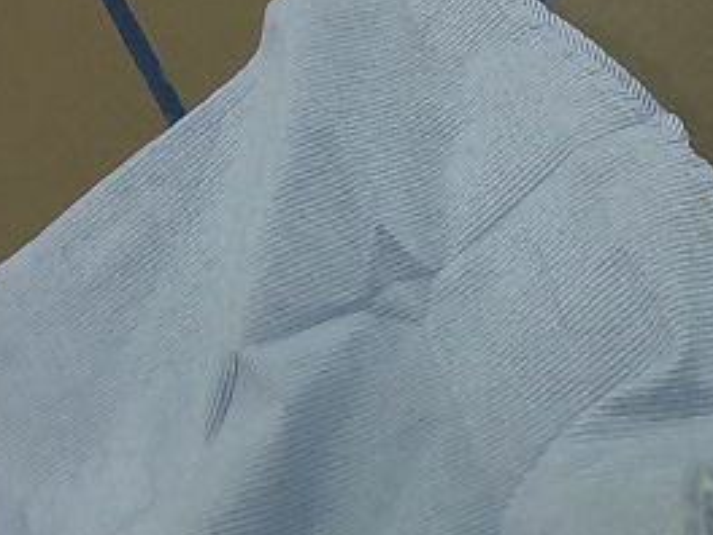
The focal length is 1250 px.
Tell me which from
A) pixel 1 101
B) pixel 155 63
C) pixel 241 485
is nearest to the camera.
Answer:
pixel 241 485

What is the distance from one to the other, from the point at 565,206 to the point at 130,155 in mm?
208

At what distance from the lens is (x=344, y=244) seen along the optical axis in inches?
19.49

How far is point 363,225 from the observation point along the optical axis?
1.618 feet

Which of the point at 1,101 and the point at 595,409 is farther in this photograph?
the point at 1,101

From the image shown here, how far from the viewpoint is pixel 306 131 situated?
516mm

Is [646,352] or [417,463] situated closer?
[646,352]

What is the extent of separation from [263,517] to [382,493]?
4.9cm

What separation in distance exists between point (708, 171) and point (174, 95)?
0.245 m

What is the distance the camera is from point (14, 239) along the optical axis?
0.582 meters

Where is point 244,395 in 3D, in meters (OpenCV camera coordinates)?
(-0.043, 0.050, 0.498)

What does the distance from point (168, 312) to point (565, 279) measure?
169 mm

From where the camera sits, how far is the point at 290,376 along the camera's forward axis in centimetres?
49.1

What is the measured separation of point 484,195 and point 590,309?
2.50 inches

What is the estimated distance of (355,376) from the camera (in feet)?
1.567

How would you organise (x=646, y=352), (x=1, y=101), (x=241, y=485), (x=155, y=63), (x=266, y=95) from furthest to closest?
(x=1, y=101) > (x=155, y=63) > (x=266, y=95) > (x=241, y=485) > (x=646, y=352)

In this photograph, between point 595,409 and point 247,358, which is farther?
point 247,358

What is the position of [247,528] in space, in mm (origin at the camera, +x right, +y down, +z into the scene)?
(-40, 98, 480)

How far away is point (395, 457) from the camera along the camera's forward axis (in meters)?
0.461

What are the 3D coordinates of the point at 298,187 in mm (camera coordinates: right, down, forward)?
(-23, -32, 510)

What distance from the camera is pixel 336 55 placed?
1.710 feet

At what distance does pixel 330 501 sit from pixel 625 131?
175 mm

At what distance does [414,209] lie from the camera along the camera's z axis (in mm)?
485
